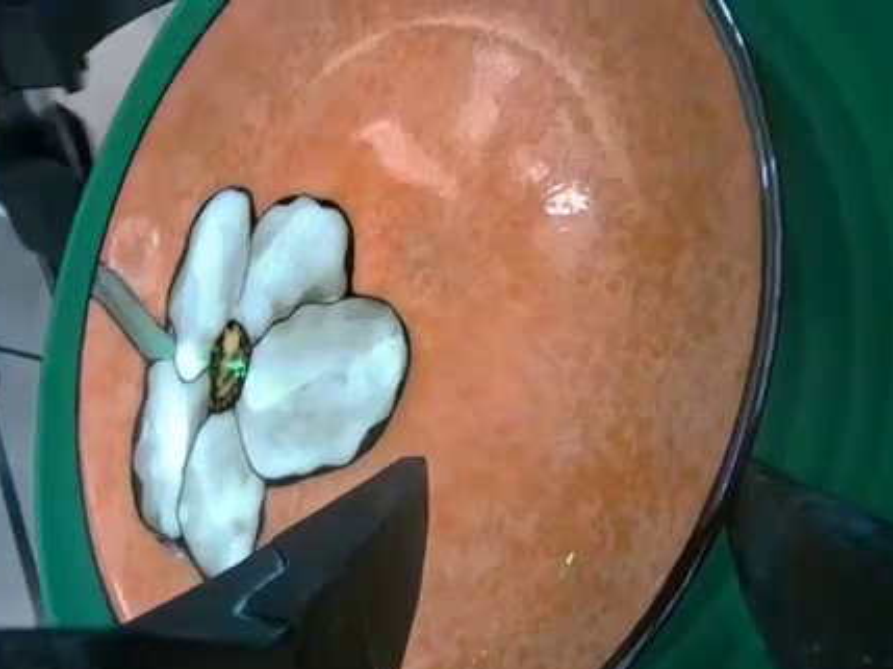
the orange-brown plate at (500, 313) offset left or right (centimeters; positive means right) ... -1.9
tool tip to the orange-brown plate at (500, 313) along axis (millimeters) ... 57
